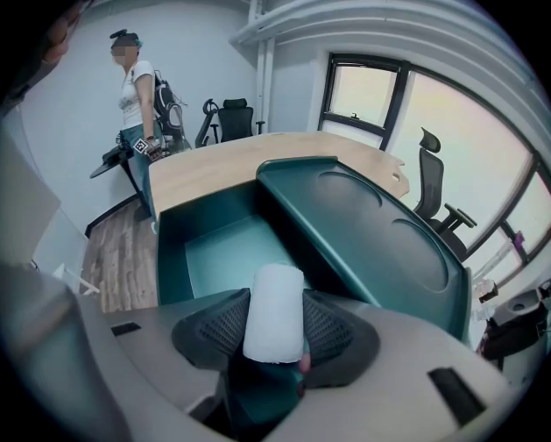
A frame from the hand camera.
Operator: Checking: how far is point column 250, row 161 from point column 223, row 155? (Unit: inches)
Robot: 4.5 in
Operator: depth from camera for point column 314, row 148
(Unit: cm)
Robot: 50.5 cm
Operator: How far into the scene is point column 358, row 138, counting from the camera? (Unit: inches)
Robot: 52.3 in
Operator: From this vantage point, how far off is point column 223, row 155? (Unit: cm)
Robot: 38.9 cm
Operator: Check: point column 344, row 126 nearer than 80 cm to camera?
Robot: no
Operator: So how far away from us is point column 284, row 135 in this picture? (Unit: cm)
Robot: 68.6 cm
